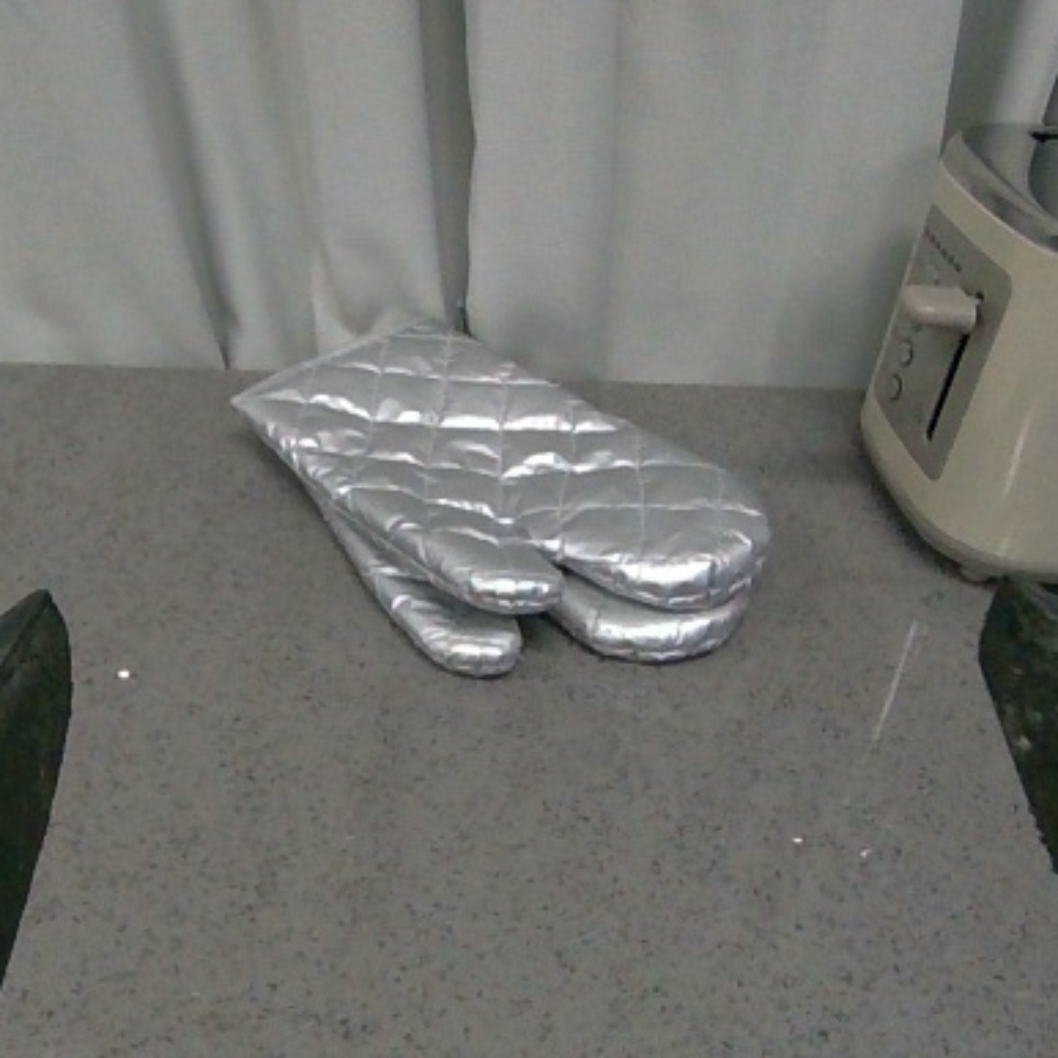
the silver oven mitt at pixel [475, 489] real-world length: 27.8 cm
